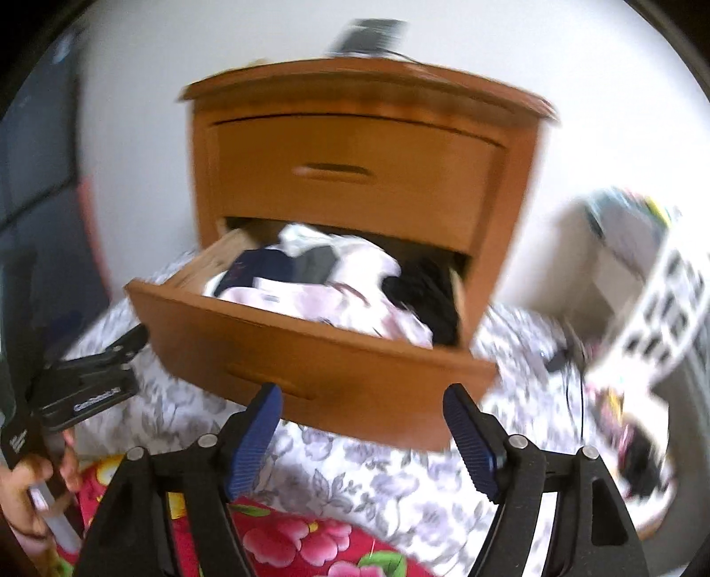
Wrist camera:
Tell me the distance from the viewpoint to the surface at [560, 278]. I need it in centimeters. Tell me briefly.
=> Seen from the camera, the surface at [560, 278] lies at a depth of 66.0 centimeters.
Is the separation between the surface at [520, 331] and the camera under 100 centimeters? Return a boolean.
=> True
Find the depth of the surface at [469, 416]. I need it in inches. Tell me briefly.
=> Relative to the camera, the surface at [469, 416] sits at a depth of 3.4 inches.
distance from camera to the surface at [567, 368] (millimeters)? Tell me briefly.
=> From the viewpoint of this photo, the surface at [567, 368] is 539 millimeters away.
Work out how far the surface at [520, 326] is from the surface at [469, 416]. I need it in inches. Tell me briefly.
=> The surface at [469, 416] lies at a distance from the surface at [520, 326] of about 27.7 inches.
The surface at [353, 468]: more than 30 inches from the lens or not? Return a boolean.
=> False
